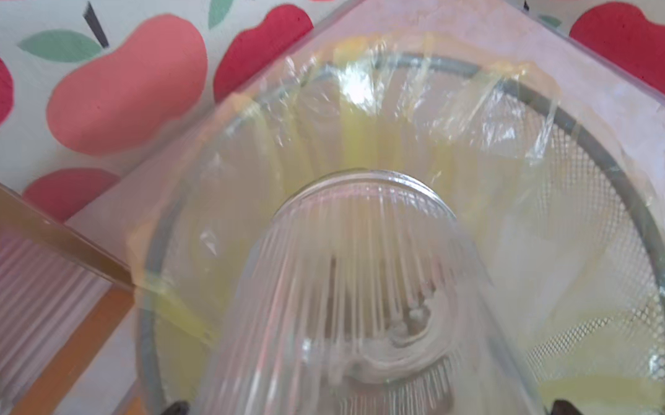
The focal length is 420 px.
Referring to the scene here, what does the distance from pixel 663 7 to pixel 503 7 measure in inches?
8.16

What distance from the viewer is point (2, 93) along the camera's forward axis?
1.314 feet

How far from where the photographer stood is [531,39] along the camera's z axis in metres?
0.573

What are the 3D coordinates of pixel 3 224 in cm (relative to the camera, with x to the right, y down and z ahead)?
(-14.0, 0.6, 19.2)

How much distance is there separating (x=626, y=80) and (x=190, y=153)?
25.72 inches

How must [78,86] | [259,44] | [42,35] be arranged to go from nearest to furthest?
[42,35]
[78,86]
[259,44]

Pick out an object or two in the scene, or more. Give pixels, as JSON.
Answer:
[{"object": "ribbed clear jar", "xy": [364, 305]}]

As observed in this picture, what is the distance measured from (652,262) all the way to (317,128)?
0.173 m

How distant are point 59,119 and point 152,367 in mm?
374

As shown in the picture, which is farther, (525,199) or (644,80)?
(644,80)

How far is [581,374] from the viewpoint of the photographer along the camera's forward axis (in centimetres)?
19.9

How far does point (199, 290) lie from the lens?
20.3 centimetres

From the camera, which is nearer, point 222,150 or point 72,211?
point 222,150

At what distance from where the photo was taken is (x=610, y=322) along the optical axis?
0.621 ft

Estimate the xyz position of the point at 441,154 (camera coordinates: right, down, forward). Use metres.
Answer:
(0.062, -0.029, 0.230)

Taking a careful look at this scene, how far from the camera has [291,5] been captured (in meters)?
0.579

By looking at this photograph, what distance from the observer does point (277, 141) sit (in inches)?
8.84

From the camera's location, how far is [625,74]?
59.3 cm
